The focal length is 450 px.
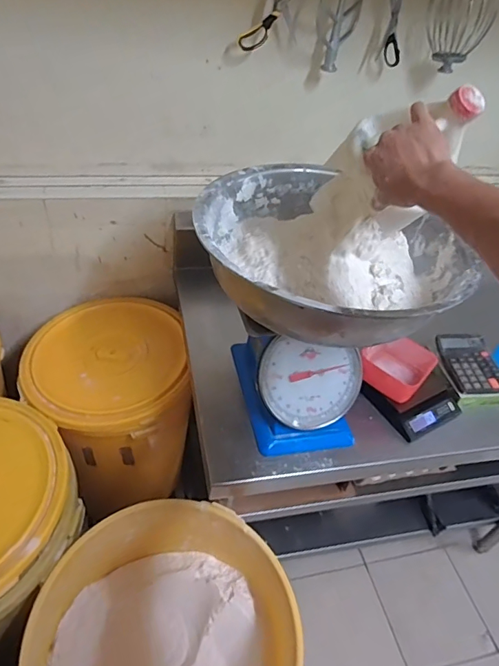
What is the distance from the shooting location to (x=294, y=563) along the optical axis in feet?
4.604

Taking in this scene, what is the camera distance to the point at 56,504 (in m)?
0.848

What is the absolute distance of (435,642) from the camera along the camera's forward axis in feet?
4.627

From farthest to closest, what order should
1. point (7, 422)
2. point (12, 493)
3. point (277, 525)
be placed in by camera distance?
point (277, 525) > point (7, 422) > point (12, 493)

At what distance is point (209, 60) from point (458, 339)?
0.846 m

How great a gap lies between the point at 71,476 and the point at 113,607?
26.7 cm

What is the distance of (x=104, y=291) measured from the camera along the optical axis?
1266mm

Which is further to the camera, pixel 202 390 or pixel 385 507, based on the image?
pixel 385 507

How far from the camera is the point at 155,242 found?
3.909 feet

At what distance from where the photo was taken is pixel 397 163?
497mm

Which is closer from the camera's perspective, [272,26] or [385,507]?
[272,26]

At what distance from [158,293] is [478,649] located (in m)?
1.408

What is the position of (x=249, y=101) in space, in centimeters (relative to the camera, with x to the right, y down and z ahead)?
(-0.1, -56.5, 105.7)

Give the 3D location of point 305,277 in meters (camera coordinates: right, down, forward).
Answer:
(0.083, -0.085, 0.678)

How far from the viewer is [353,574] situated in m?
1.464

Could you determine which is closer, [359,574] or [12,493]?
[12,493]

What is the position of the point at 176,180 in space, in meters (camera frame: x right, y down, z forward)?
(-0.191, -0.399, 1.133)

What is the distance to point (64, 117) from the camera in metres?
0.977

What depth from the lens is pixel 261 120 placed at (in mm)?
1094

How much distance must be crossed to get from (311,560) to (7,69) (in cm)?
152.7

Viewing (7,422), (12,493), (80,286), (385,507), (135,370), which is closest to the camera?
(12,493)

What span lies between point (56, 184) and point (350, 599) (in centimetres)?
143.7

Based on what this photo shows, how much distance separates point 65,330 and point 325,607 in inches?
42.98
